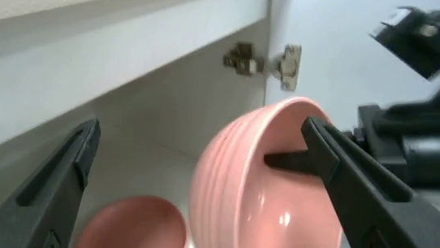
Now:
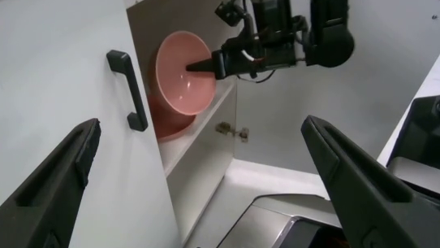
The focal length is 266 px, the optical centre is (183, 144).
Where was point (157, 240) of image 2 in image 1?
out of view
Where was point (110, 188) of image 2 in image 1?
out of view
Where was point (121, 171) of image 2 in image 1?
out of view
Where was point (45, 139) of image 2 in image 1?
out of view
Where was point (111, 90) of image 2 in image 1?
out of view
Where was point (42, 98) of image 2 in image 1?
out of view
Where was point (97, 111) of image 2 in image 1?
out of view
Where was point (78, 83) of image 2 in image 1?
out of view
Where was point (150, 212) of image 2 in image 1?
out of view
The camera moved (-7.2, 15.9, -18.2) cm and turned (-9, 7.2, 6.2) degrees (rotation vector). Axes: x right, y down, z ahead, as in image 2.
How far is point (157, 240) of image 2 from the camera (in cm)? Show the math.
Same point in image 1: out of view, so can't triangulate
Depth by eye ~ 48.2 cm
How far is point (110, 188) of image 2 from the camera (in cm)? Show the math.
Same point in image 1: out of view, so can't triangulate
Depth by eye ~ 32.7 cm
